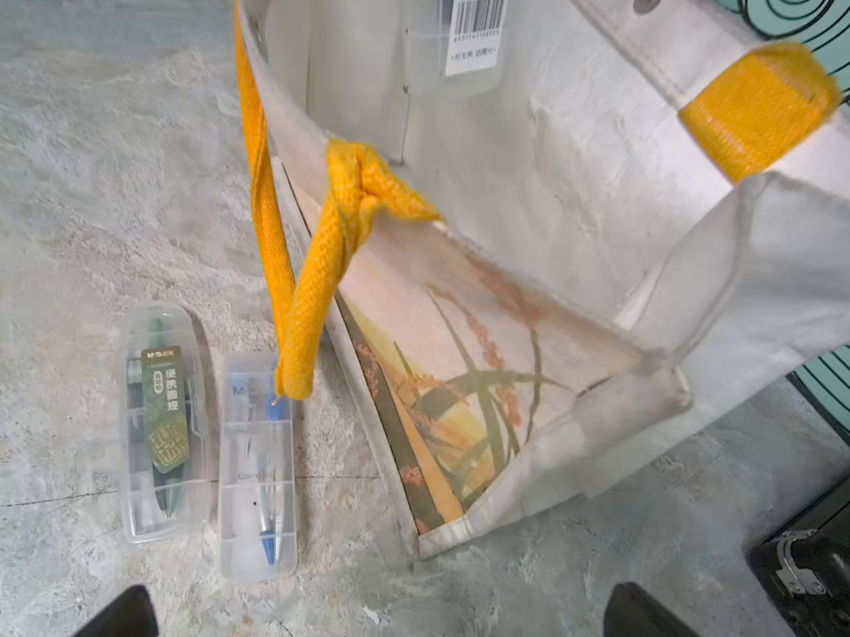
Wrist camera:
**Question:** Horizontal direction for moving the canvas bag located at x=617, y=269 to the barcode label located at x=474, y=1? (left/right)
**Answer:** Left

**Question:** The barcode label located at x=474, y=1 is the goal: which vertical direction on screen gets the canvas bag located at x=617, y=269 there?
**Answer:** Up

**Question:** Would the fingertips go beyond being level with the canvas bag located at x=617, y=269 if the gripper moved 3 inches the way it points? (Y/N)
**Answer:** N

